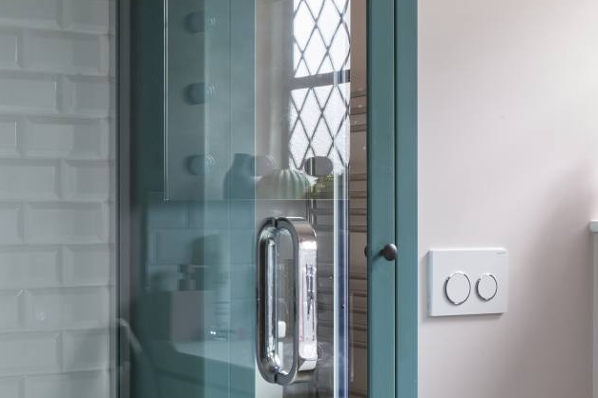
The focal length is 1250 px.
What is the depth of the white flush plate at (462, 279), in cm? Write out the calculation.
Edges: (426, 283), (508, 283)
Real size ≈ 18.3 cm
Apparent size = 508 - 426 = 82 px
Depth = focal length * real size / apparent size = 1250 * 18.3 / 82 = 279.0 cm
